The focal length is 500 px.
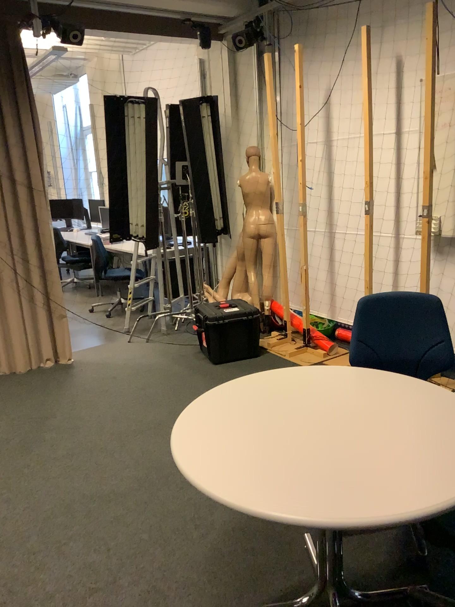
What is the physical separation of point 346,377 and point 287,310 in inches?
104

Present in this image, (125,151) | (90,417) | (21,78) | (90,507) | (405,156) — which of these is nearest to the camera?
(90,507)

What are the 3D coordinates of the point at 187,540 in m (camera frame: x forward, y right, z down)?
(2.13, -0.17, 1.03)

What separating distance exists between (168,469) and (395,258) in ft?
7.67

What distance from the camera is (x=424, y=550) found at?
1.72 metres

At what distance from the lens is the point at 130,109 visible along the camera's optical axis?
4488mm

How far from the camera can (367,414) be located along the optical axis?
5.32 ft

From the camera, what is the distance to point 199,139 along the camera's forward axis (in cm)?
467

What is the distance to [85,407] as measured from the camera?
3.45 m

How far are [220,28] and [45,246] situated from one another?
2409 mm

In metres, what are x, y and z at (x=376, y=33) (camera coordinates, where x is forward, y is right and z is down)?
(3.64, 1.09, -1.91)

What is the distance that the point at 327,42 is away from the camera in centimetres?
402

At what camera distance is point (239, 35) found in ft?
14.2

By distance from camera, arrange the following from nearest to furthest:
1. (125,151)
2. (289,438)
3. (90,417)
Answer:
(289,438) < (90,417) < (125,151)

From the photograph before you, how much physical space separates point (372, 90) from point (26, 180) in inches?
109

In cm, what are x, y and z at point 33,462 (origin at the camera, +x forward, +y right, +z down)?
(281, -108, 92)

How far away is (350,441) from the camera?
4.81ft

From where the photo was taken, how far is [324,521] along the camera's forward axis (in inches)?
44.6

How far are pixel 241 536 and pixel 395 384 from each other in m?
0.93

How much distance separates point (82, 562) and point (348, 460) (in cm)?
132

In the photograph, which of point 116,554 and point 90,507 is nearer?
point 116,554

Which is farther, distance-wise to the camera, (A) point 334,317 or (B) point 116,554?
(A) point 334,317

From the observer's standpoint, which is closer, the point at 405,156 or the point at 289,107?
the point at 405,156
